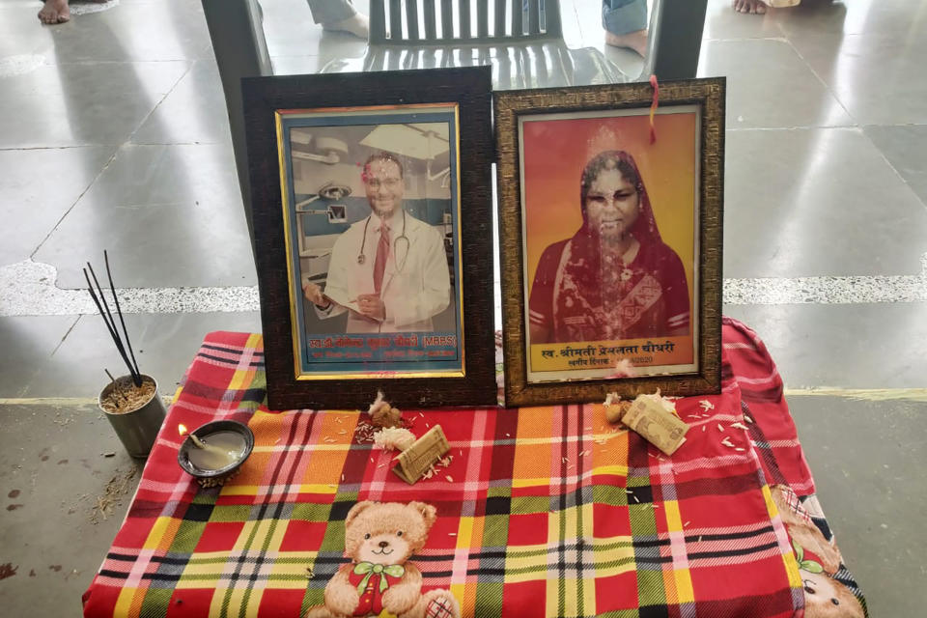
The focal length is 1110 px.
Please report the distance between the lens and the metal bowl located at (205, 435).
Approx. 1.33 m.
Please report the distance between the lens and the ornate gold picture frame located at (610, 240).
Approx. 1.32 m.
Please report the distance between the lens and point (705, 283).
Approx. 1.32 m.
